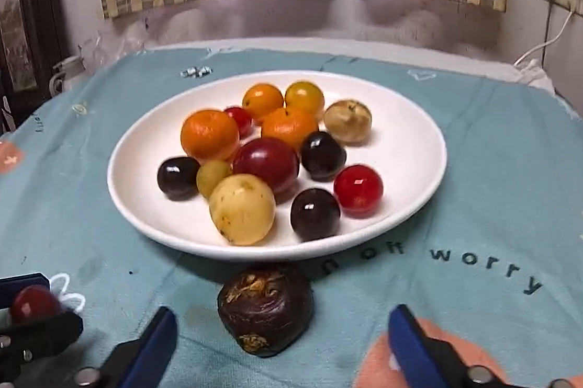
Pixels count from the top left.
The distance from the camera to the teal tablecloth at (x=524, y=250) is 16.0 centimetres.
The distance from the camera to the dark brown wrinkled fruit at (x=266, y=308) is 13.7 centimetres.
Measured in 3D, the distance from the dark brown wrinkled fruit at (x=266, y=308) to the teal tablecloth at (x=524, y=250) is 16.0 centimetres.
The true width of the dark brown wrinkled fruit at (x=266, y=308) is 4.4 centimetres.
